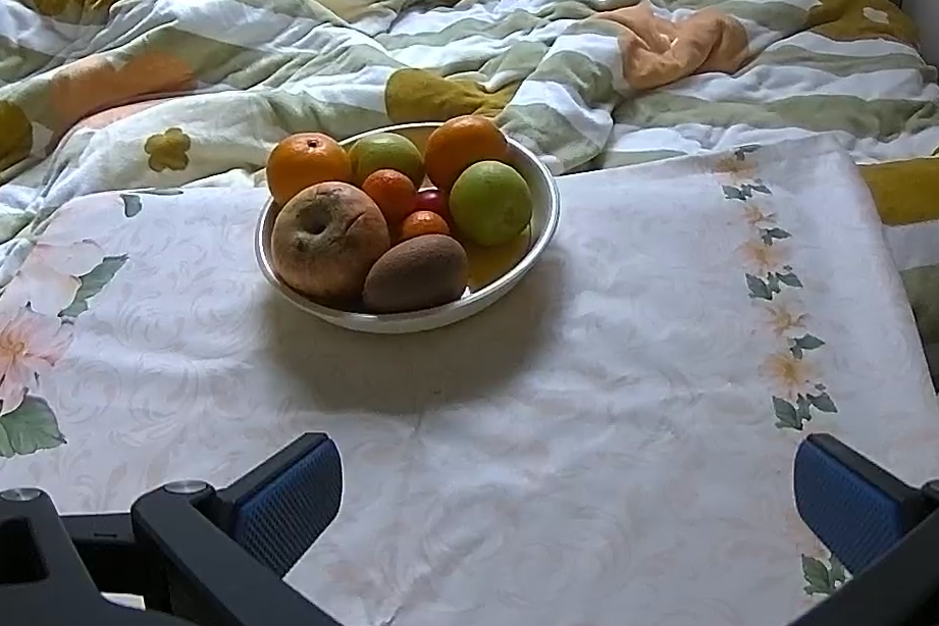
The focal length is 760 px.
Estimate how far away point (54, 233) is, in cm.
52.3
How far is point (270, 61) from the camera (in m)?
1.031
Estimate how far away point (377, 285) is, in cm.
41.4
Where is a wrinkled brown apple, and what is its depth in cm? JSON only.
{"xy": [330, 238], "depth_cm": 41.4}
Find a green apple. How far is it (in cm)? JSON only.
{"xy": [491, 202], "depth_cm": 46.9}
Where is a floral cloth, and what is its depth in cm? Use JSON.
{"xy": [634, 411], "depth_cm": 40.4}
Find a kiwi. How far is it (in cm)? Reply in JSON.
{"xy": [415, 273], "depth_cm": 41.7}
